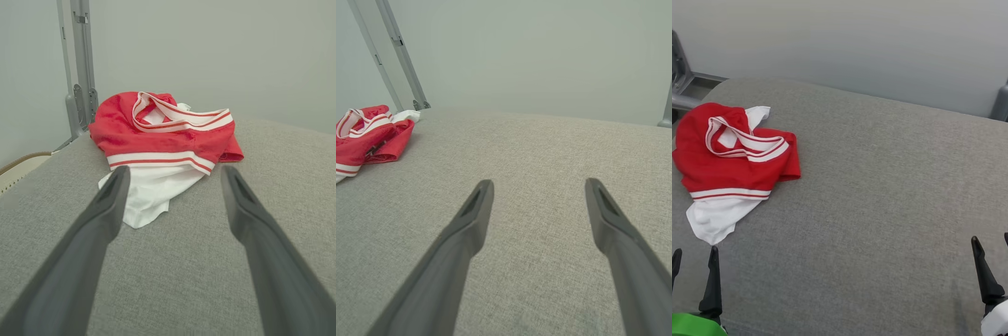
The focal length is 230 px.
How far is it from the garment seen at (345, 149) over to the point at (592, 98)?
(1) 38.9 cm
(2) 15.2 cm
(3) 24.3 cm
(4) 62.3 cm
4
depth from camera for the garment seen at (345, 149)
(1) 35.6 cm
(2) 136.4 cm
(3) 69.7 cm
1
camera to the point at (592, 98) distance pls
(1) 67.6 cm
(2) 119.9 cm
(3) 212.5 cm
1
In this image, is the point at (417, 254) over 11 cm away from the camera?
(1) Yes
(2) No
1
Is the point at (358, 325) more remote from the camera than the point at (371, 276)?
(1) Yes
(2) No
2
